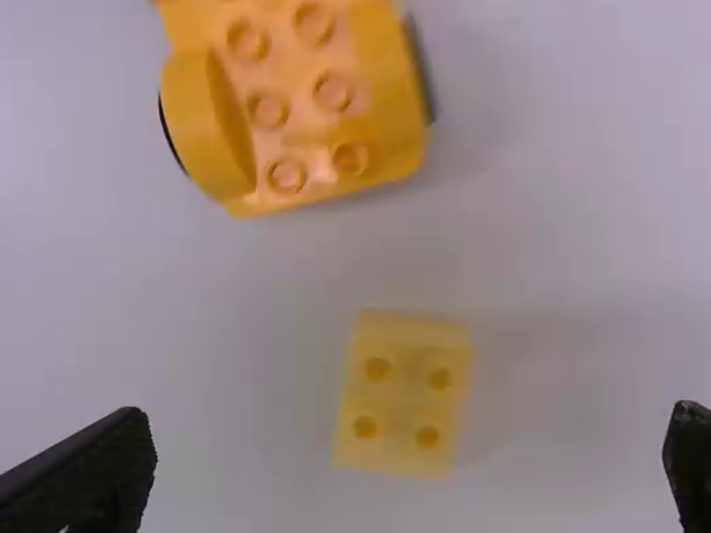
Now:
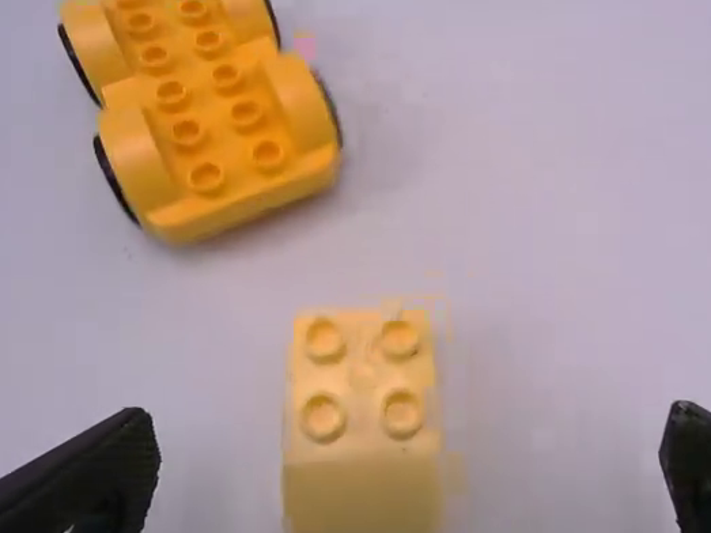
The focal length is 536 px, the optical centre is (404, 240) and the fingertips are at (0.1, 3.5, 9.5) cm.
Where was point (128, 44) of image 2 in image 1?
out of view
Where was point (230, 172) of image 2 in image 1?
[308, 166]
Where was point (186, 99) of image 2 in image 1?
[261, 52]
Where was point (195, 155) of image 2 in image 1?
[270, 135]
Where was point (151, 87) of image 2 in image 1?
[218, 23]
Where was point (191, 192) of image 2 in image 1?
[263, 184]
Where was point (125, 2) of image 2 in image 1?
out of view
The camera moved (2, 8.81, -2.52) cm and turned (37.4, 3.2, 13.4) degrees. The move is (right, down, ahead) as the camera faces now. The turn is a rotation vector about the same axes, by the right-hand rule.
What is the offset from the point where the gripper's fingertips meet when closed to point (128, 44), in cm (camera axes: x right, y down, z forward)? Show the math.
In image 1: out of view, so can't triangulate
Depth ≈ 15.6 cm
Right of the camera = (x - centre x) × depth / focal length = (128 - 404) × 15.6 / 536 = -8.0 cm
Down from the camera = (y - centre y) × depth / focal length = (44 - 240) × 15.6 / 536 = -5.7 cm
From the fingertips = (right, down, depth) - fingertips = (-8.0, -5.7, 15.6) - (0.1, 3.5, 9.5) = (-8.1, -9.2, 6.1) cm
Would the fingertips close on that exact spot? no
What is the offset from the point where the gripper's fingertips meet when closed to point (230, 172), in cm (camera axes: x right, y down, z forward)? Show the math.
In image 1: (308, 166)
Lens distortion: small
With the camera's turn undone = (308, 166) rotated by (-37.4, -3.2, -13.4) degrees = (288, 577)
Shift in y = 577 - 172 = 405 px
Pixels from centre = 577 - 240 = 337 px
Depth = (focal length × move down - pixels from centre × move ahead) / shift = (536 × 8.81 - 337 × (-2.52)) / 405 = (4722.16 - (-849.24)) / 405 = 5571.4 / 405 = 13.8 cm
Right of the camera = (x - centre x) × depth / focal length = (230 - 404) × 13.8 / 536 = -4.5 cm
Down from the camera = (y - centre y) × depth / focal length = (172 - 240) × 13.8 / 536 = -1.8 cm
From the fingertips = (right, down, depth) - fingertips = (-4.5, -1.8, 13.8) - (0.1, 3.5, 9.5) = (-4.6, -5.3, 4.3) cm
Would the fingertips close on that exact spot? no
